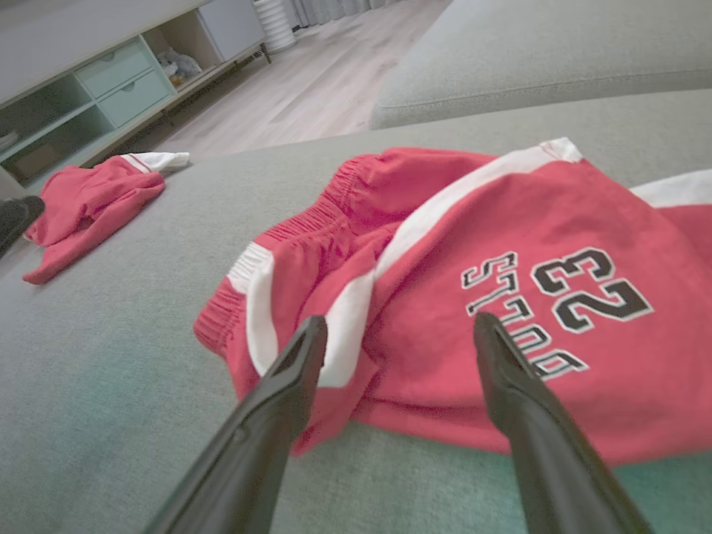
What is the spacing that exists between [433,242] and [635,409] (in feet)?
0.33

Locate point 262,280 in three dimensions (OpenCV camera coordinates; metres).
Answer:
(-0.035, 0.006, 0.145)

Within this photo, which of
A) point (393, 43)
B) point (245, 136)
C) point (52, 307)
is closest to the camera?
point (52, 307)

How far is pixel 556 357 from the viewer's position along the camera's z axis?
12.2cm

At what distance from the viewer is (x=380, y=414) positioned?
0.16 meters

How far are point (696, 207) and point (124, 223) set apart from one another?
1.650 feet

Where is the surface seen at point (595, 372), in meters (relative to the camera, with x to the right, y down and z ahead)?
(0.080, 0.035, 0.112)

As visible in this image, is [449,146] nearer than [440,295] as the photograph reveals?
No

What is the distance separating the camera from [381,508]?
0.455 ft

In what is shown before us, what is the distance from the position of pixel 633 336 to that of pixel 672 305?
21 mm

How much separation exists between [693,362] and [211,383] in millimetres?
227

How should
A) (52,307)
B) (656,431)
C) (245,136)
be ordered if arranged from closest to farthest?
(656,431) → (52,307) → (245,136)

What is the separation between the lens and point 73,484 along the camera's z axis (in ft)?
0.69

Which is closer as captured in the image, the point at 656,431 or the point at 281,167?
the point at 656,431

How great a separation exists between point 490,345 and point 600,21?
609 mm

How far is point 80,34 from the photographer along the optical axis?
217.4 centimetres

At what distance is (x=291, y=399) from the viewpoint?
81 mm

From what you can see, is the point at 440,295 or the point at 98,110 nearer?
the point at 440,295

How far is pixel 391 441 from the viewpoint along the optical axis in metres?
0.15

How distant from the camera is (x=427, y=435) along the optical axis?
0.14m

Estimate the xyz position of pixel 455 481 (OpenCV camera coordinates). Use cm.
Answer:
(3.9, 8.5, 13.4)

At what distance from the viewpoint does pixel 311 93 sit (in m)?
2.02

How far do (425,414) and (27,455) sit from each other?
0.878 ft
